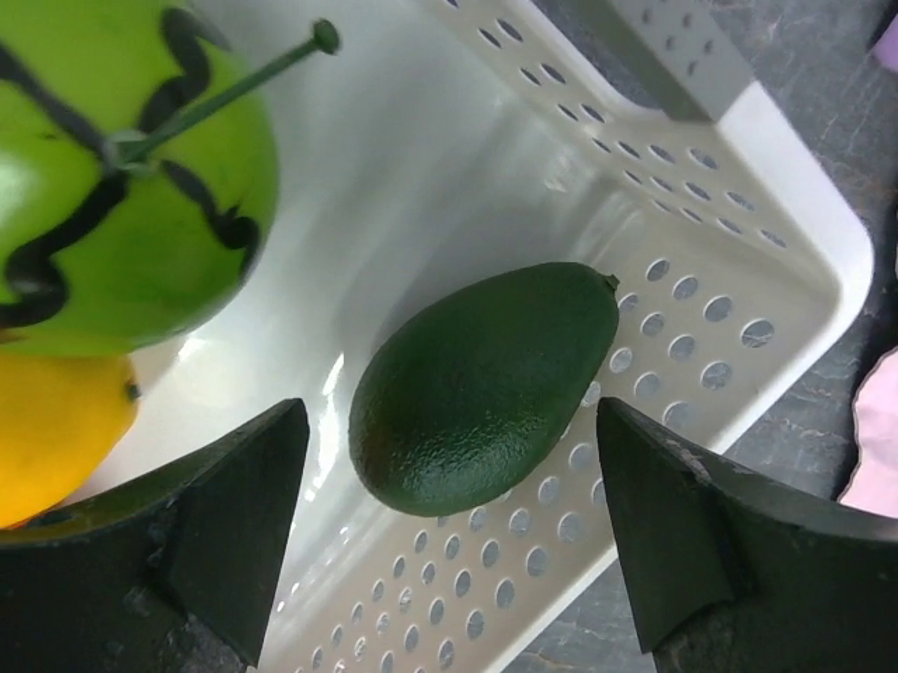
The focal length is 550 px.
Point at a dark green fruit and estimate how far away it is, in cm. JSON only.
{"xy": [469, 396], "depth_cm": 14.8}
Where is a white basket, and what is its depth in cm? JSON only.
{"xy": [441, 171], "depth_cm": 17.2}
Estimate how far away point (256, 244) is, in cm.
11.7
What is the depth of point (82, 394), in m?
0.134
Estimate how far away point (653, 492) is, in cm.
10.4
